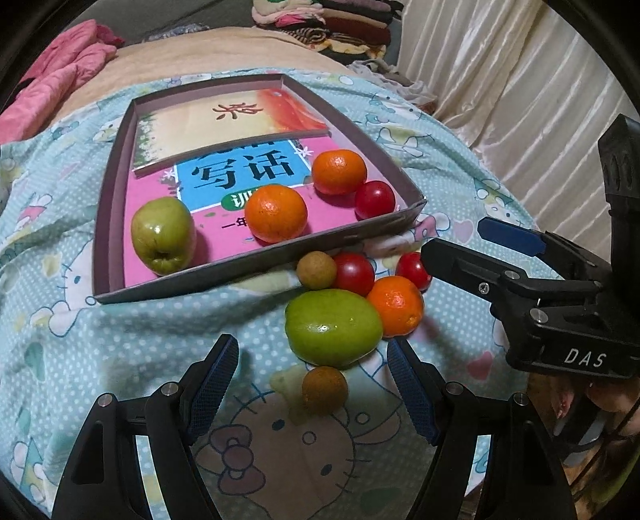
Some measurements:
Q1. How far does the point at (429, 76) lie from the point of view of this shot?
(A) 2.390 metres (B) 1.108 metres (C) 5.158 metres
A1. (B)

Q2. Tell me the distance from the camera to the point at (221, 186).
(A) 0.359 metres (B) 0.175 metres
A2. (B)

Q3. If you measured straight from the point at (347, 444) to the point at (221, 186) with a ruler, what would you get?
(A) 0.198 metres (B) 0.305 metres
A3. (A)

Q4. The point at (199, 389) is how far from the camera?
(A) 0.037 metres (B) 0.281 metres (C) 0.143 metres (D) 0.072 metres
A4. (D)

Q5. Need depth of the point at (142, 177) from the camera.
(A) 0.167 metres (B) 0.400 metres (C) 0.258 metres
A5. (A)

Q6. how far between the point at (209, 447) and the point at (199, 389)
(A) 0.056 metres (B) 0.116 metres
A6. (A)

Q7. How far is the point at (347, 444) from where the picture was taken?
(A) 0.114 metres (B) 0.062 metres
A7. (A)

